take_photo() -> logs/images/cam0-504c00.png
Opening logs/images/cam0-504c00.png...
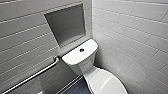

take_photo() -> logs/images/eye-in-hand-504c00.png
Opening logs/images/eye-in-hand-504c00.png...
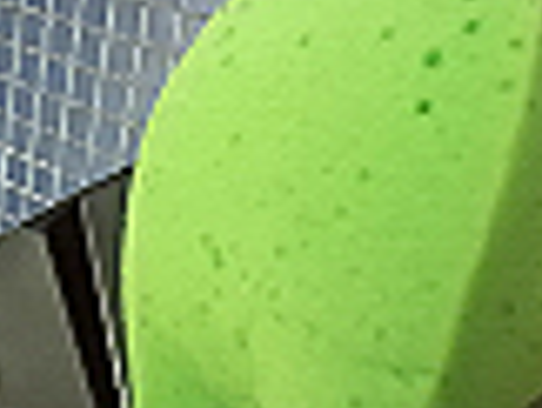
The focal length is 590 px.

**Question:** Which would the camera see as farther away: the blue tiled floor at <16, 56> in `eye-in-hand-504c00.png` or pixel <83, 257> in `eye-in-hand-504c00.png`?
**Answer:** the blue tiled floor at <16, 56> in `eye-in-hand-504c00.png`

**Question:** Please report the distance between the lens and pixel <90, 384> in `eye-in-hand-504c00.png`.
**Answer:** approximately 48.8 cm

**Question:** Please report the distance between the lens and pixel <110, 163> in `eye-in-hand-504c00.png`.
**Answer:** approximately 79.4 cm

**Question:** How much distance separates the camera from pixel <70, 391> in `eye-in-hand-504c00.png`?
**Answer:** approximately 49.4 cm

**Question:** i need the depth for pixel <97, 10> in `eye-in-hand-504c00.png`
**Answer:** approximately 75.5 cm

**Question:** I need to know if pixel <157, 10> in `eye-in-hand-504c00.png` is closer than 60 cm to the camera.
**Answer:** no

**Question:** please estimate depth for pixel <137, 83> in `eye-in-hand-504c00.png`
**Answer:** approximately 75.2 cm

